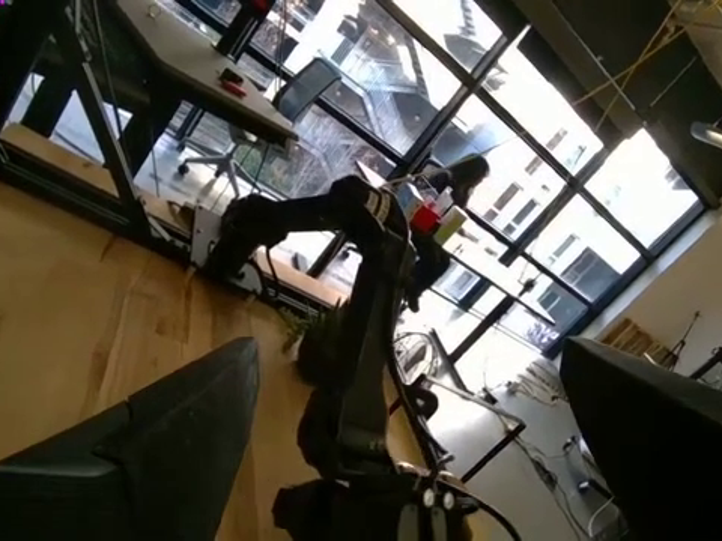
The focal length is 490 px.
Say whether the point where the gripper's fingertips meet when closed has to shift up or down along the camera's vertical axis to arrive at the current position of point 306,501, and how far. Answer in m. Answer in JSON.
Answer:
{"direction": "down", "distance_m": 0.176}

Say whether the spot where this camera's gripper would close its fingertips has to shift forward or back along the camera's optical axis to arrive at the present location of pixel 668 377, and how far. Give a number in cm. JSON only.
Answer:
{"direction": "back", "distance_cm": 2.9}

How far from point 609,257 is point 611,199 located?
0.644 metres

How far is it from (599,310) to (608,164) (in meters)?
1.575

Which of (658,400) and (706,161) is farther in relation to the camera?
(706,161)

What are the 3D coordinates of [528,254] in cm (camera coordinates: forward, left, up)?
(474.2, -164.7, 15.4)

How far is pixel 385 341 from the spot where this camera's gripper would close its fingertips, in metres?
0.365

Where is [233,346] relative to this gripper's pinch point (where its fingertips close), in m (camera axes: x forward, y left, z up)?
(-0.011, 0.039, 0.004)

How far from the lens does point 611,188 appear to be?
4517mm

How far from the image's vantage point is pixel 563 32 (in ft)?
12.142

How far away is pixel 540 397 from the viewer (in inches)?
166.11

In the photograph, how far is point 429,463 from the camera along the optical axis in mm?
770

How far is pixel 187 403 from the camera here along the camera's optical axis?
7.3 cm

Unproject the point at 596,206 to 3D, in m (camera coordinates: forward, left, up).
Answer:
(4.561, -2.236, 0.607)

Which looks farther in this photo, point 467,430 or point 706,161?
point 706,161

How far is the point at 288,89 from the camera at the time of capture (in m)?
3.420

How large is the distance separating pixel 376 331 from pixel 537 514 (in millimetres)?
2735

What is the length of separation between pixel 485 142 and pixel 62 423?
417.5 centimetres

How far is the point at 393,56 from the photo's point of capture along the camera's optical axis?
12.276 ft

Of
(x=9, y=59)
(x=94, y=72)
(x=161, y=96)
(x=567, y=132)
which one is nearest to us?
(x=9, y=59)

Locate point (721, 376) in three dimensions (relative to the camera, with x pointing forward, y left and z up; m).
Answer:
(2.921, -2.222, -0.655)

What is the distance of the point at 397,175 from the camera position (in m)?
4.135

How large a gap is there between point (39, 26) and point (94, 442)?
2.276 feet

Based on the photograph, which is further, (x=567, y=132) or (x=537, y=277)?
(x=537, y=277)

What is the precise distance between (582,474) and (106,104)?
3708 millimetres

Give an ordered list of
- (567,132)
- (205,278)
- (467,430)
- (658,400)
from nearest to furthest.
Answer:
(658,400) → (205,278) → (467,430) → (567,132)

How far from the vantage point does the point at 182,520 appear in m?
0.072
